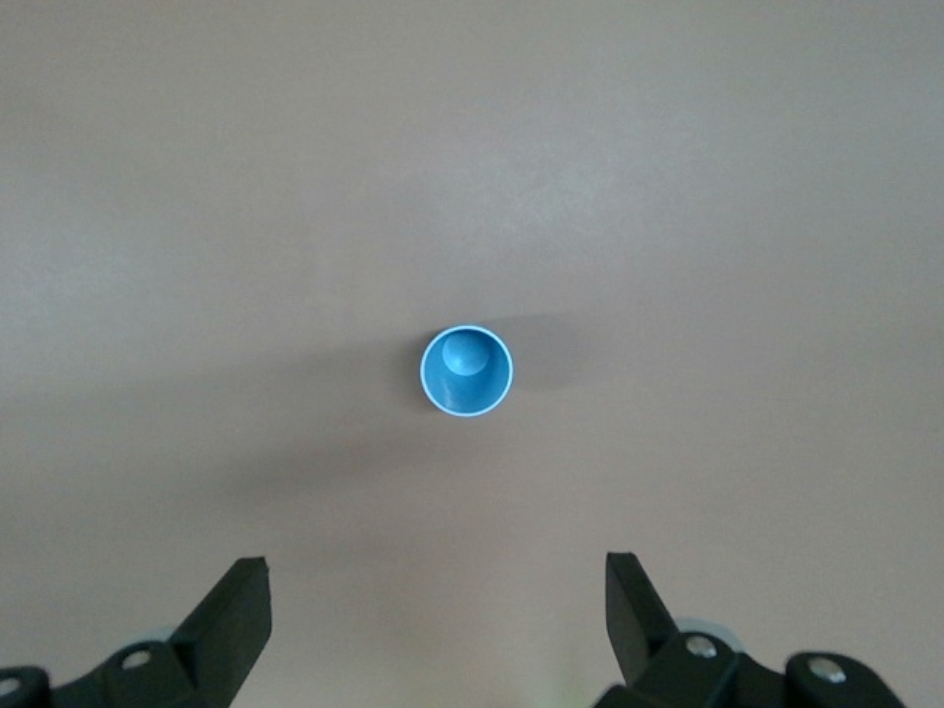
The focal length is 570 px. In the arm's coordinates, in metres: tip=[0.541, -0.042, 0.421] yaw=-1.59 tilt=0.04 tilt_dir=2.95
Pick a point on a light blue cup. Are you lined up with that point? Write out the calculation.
Light blue cup: at (466, 369)
Going straight down, the gripper lands at: (463, 352)
Offset right in the image ≈ 0.003 m
Offset up in the image ≈ -0.017 m
Image right, in the arm's axes = (cos(yaw), sin(yaw)) = (cos(-1.59), sin(-1.59)) = (-0.019, -1.000)
Image up, in the arm's axes = (-sin(yaw), cos(yaw)) = (1.000, -0.019)
Move = offset right × image right + offset up × image up = 0.003 × (-0.019, -1.000) + (-0.017) × (1.000, -0.019) = (-0.017, -0.003) m
Target = tip + move = (0.541, -0.042) + (-0.017, -0.003) = (0.524, -0.045) m
Distance to move = √((-0.017)² + (-0.003)²) = 0.017 m
Lined up (within 0.02 m)? 0.017 < 0.02, so yes
